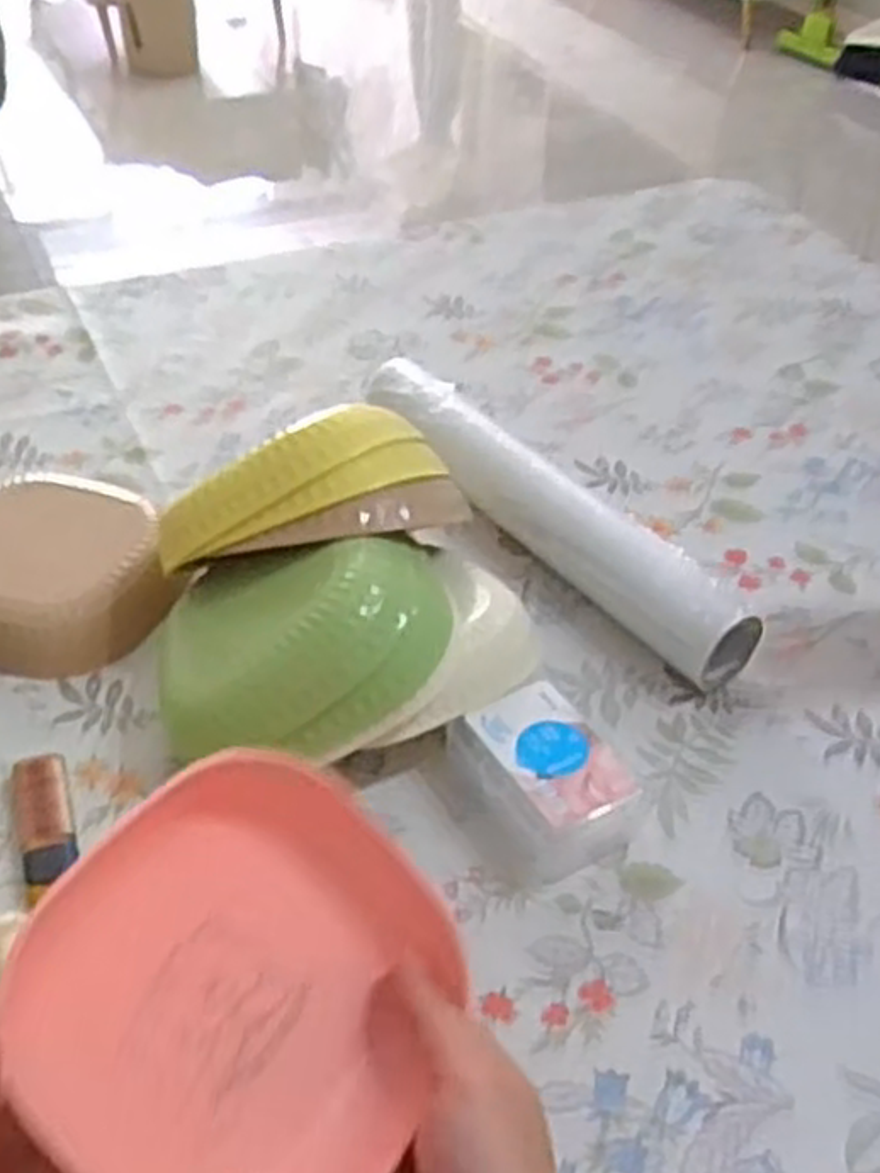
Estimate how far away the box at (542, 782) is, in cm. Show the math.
Edges: (497, 700), (582, 868)
Physical size: about 8.7 cm
Size in pixels = sqrt((582 - 497)^2 + (868 - 700)^2) = 188 px
Focal length: about 1200 px
Depth = focal length * physical size / size in pixels = 1200 * 8.7 / 188 = 55.5 cm
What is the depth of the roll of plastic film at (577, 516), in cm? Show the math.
Edges: (379, 366), (745, 664)
Physical size: about 27.2 cm
Size in pixels = sqrt((745 - 379)^2 + (664 - 366)^2) = 472 px
Depth = focal length * physical size / size in pixels = 1200 * 27.2 / 472 = 69.2 cm
